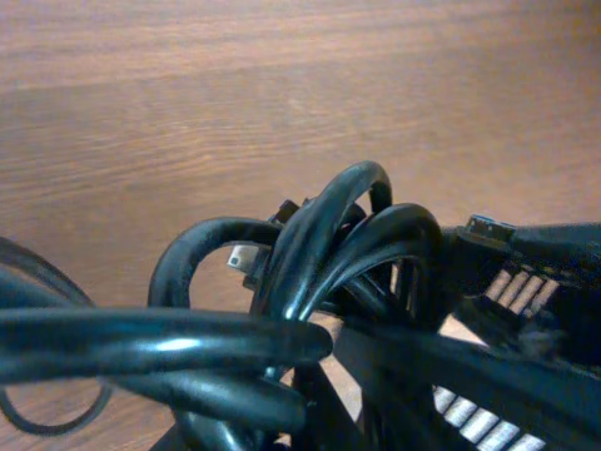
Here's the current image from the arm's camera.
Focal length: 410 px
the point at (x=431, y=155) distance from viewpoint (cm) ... 43
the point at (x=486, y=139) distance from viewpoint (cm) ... 46
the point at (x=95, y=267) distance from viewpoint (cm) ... 29
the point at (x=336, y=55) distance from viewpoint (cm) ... 44
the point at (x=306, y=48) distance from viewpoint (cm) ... 43
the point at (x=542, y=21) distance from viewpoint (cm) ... 59
